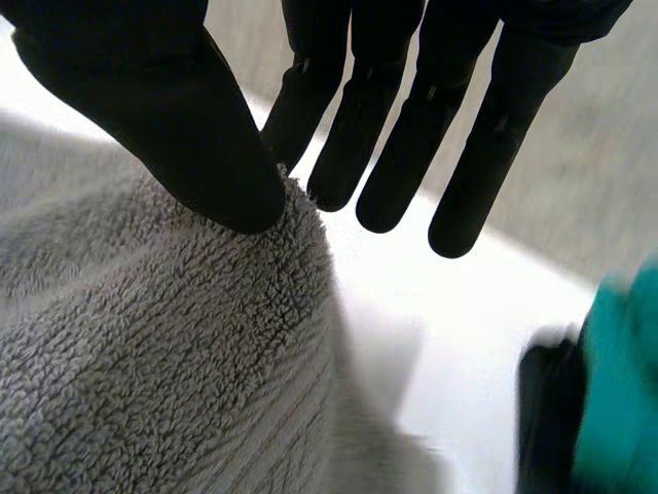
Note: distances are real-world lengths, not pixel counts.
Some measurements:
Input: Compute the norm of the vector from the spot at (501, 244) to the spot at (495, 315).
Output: approximately 7.9 inches
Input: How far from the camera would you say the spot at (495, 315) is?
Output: approximately 12.8 inches
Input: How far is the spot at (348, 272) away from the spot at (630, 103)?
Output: approximately 14.5 inches
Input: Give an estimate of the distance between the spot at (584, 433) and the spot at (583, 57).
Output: approximately 16.4 inches
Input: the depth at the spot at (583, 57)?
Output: approximately 16.7 inches
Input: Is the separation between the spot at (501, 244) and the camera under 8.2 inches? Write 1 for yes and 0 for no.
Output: 0
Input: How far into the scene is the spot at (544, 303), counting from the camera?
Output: approximately 15.4 inches
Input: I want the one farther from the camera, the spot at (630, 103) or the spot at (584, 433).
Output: the spot at (630, 103)
